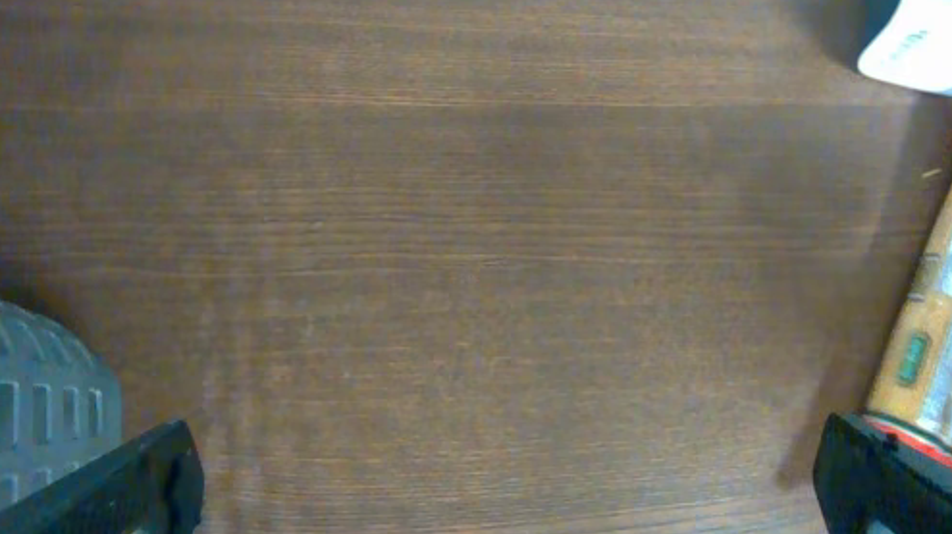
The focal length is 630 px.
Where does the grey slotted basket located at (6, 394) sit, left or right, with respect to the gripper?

Left

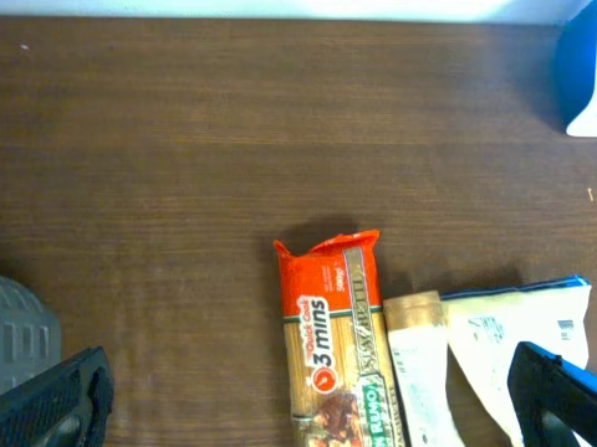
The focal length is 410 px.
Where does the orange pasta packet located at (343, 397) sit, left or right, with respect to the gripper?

Right

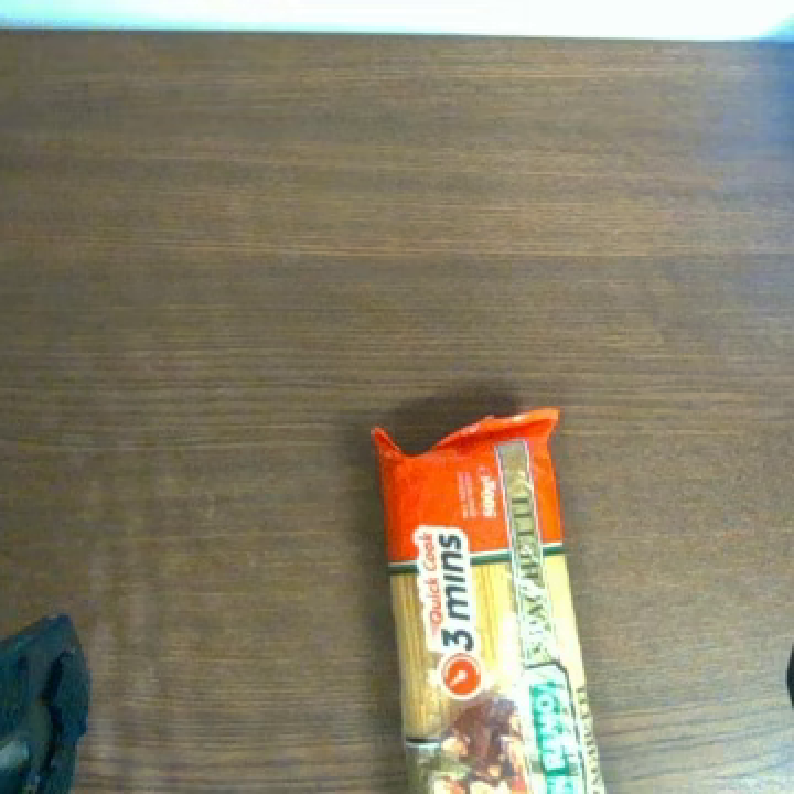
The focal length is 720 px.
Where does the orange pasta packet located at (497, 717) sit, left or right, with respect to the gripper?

Right

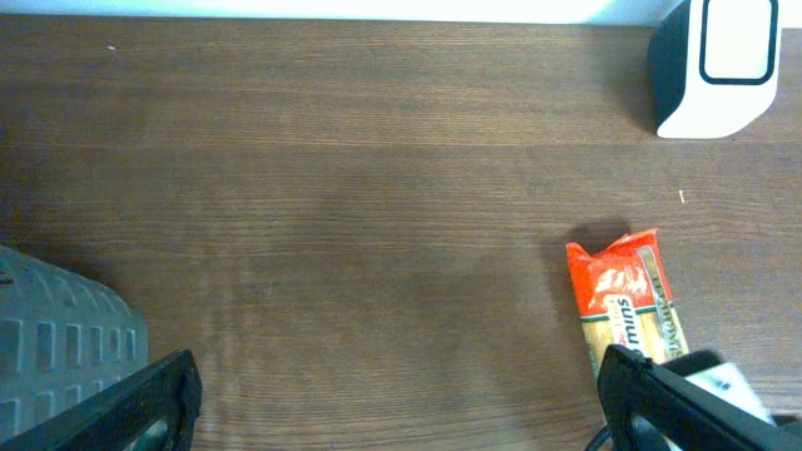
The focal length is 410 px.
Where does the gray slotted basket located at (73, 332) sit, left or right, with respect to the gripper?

Left

